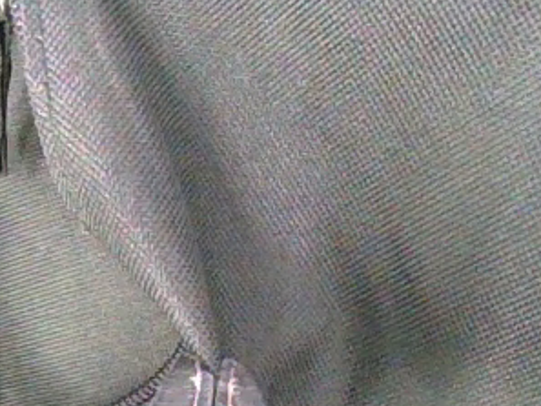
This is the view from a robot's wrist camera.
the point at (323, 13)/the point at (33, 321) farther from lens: point at (33, 321)
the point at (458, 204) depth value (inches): 5.8
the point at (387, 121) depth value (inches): 5.9
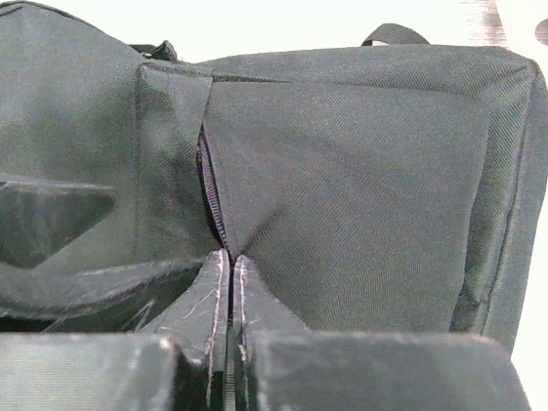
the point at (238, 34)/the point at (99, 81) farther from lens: point at (238, 34)
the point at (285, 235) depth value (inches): 9.1
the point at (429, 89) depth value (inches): 9.3
